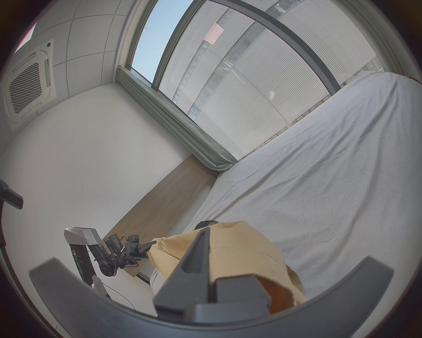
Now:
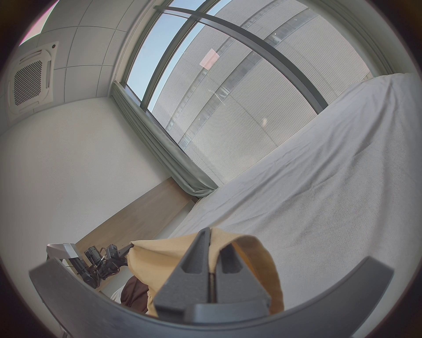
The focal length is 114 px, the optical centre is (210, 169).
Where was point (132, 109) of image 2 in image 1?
[144, 91]
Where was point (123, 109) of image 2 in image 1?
[133, 93]
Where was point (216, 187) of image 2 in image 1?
[236, 161]
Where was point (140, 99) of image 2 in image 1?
[150, 80]
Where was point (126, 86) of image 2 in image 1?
[131, 69]
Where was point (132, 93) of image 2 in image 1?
[139, 75]
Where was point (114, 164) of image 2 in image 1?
[135, 148]
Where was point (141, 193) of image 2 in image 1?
[167, 171]
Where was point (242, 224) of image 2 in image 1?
[279, 186]
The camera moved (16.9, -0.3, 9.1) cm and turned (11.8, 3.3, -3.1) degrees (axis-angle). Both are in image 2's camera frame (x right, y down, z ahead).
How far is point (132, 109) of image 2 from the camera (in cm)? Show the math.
Match in image 1: (144, 91)
Lens distortion: too large to triangulate
Depth ≈ 130.9 cm
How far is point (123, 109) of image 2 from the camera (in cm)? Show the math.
Match in image 1: (133, 93)
Lens distortion: too large to triangulate
Depth ≈ 138.8 cm
